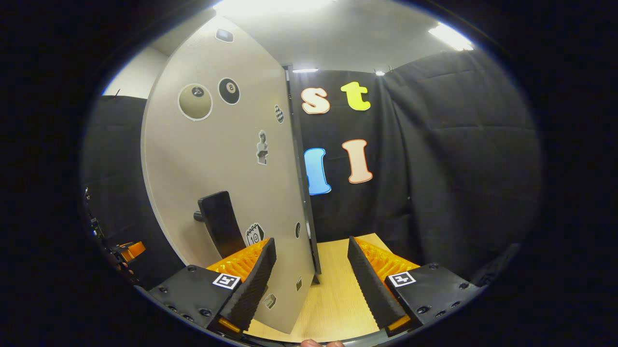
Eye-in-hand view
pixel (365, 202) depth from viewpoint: 95.3 cm
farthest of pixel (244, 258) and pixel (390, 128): pixel (390, 128)
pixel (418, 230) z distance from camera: 74.0 cm
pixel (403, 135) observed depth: 83.0 cm
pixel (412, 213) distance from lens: 80.5 cm
